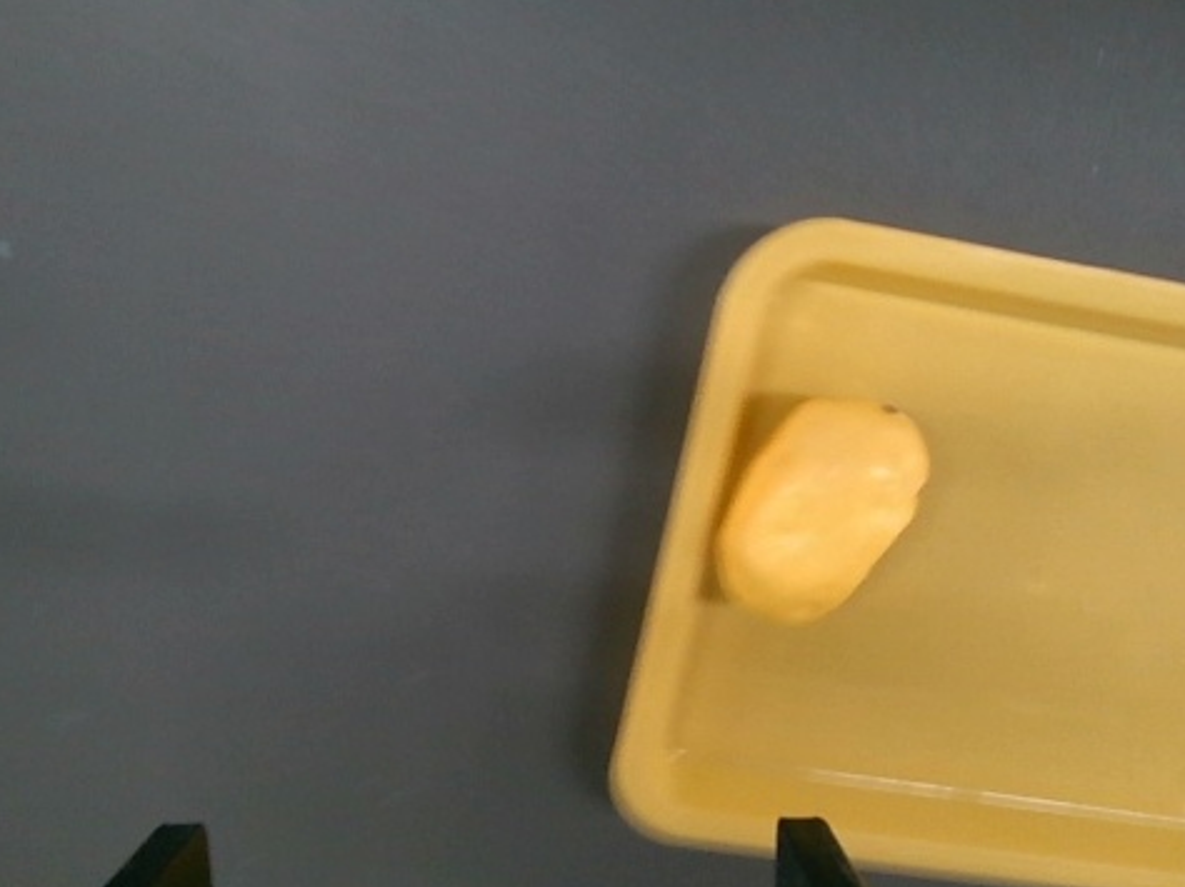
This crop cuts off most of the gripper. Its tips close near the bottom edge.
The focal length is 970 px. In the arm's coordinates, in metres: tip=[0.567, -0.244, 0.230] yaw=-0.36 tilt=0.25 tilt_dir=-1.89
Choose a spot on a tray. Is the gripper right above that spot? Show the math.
Tray: at (1076, 708)
Where the gripper would land: (524, 477)
Error right in the picture: about 0.240 m
Error up in the picture: about -0.109 m
Picture right, in the arm's axes = (cos(yaw), sin(yaw)) = (cos(-0.36), sin(-0.36)) = (0.936, -0.352)
Picture up, in the arm's axes = (-sin(yaw), cos(yaw)) = (0.352, 0.936)
Move = error right * picture right + error up * picture up = 0.240 * (0.936, -0.352) + (-0.109) * (0.352, 0.936) = (0.186, -0.187) m
Target = tip + move = (0.567, -0.244) + (0.186, -0.187) = (0.753, -0.431) m
Length of the move = sqrt(0.186^2 + (-0.187)^2) = 0.264 m
Lined up (within 0.02 m)? 0.264 >= 0.02, so no
